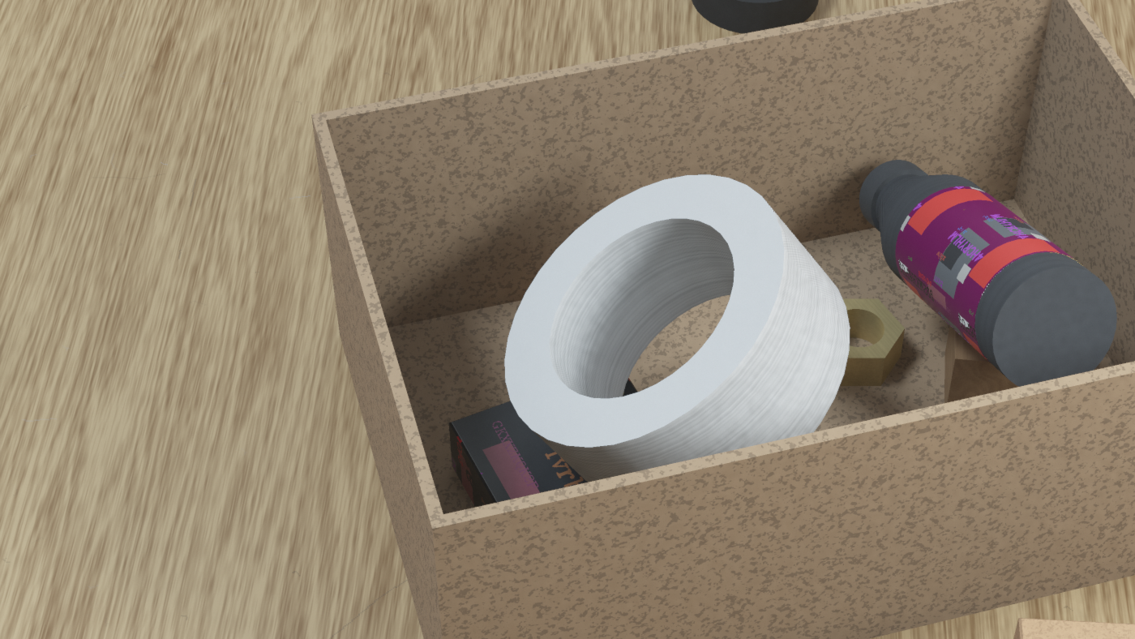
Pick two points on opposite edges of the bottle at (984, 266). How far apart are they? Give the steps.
Physical size ≈ 4.6 cm
Opposite edges: (944, 319), (1022, 219)
Size in the image = √((1022 - 944)² + (319 - 219)²) = 127 px
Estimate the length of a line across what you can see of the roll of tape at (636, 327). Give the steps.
Physical size ≈ 12.1 cm
Opposite edges: (505, 357), (834, 284)
Size in the image = √((834 - 505)² + (357 - 284)²) = 337 px
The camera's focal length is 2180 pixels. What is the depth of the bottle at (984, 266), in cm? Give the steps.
Depth = focal length · physical size / size in the image = 2180 · 4.6 / 127 = 79.0 cm
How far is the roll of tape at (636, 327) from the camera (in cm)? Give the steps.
Depth = focal length · physical size / size in the image = 2180 · 12.1 / 337 = 78.3 cm
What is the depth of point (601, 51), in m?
1.013
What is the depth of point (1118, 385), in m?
0.716
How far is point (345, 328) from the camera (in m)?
0.854
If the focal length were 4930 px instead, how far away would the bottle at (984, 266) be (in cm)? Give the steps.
Depth = focal length · physical size / size in the image = 4930 · 4.6 / 127 = 178.6 cm
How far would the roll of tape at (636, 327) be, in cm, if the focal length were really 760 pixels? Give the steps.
Depth = focal length · physical size / size in the image = 760 · 12.1 / 337 = 27.3 cm
